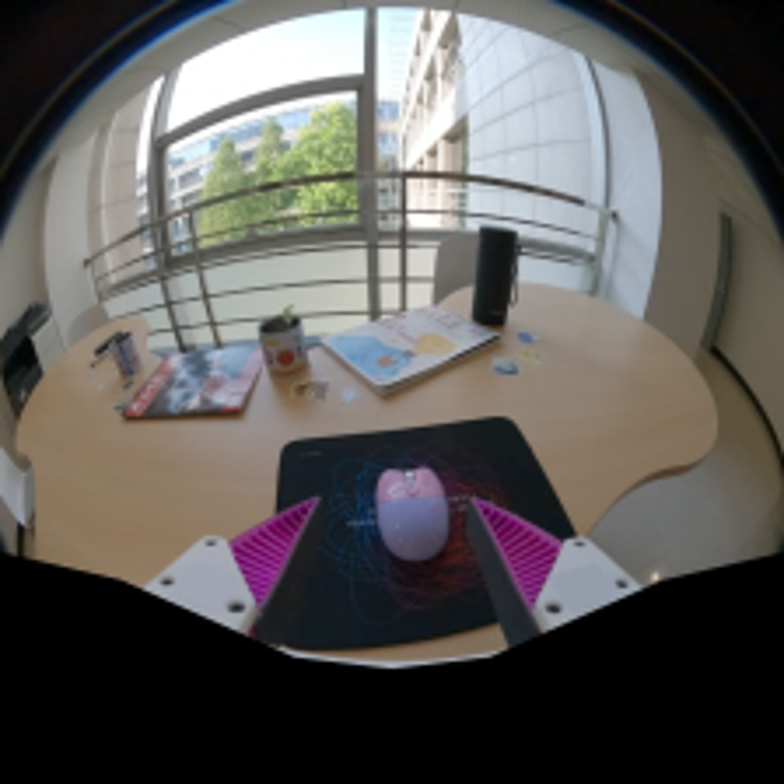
(1) Rejecting the object shown higher in the frame, which of the white mouse or the book would be chosen?
Solution: The white mouse.
(2) If the white mouse and the book swapped places, would the white mouse look bigger to the camera afterward?
Solution: No.
(3) Which is nearer to bumping into the bottom border of the picture: the white mouse or the book?
Solution: The white mouse.
(4) Placing a thin print of this photo face down on a lightbox and looking down through the paper, which side would the book appear on: right or left?
Solution: Right.
(5) Is `depth(the white mouse) - depth(the cup)` negative or positive?
Solution: Negative.
(6) One statement says the book is right of the image centre; another says it is left. Which should be accepted, the second or the first?
Solution: The second.
